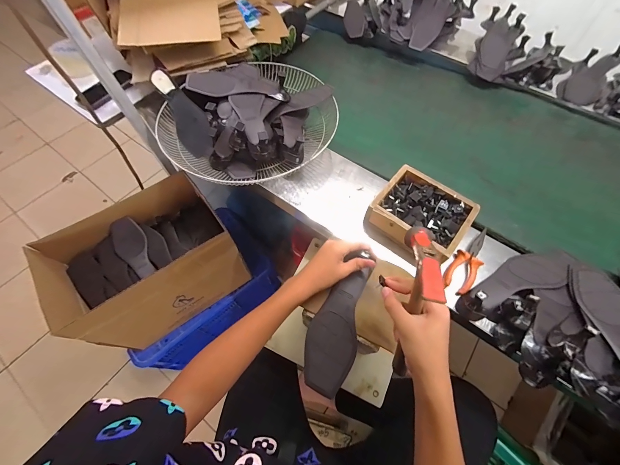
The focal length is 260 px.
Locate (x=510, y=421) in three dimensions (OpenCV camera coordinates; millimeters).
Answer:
(813, 766, 1072)

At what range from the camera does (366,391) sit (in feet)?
1.79

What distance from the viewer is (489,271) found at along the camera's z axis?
1.745ft

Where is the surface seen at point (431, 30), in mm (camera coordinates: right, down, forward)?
(399, -664, 869)

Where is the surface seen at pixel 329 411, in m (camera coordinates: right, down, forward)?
(0.080, 0.747, 1.104)

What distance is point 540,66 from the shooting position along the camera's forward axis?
774 mm

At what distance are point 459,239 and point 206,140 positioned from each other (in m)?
0.62

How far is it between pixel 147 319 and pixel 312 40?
1.18m

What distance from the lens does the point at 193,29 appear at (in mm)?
697

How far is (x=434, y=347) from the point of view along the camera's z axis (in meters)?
0.33

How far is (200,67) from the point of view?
727 millimetres

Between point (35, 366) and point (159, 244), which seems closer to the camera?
point (159, 244)

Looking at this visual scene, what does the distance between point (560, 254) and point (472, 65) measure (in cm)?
65.5

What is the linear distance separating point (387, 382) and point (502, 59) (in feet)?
3.25

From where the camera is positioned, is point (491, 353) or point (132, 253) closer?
point (132, 253)

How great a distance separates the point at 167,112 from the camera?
0.68 metres

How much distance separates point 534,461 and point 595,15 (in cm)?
178.8

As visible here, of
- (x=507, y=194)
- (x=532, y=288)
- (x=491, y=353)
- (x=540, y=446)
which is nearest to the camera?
(x=532, y=288)

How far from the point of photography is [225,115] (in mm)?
620

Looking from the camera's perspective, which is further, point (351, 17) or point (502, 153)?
point (351, 17)

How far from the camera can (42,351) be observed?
4.047 feet

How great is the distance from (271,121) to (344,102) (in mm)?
283

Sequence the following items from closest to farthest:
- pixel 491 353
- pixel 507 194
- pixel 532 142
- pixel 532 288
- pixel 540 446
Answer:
pixel 532 288
pixel 507 194
pixel 532 142
pixel 540 446
pixel 491 353
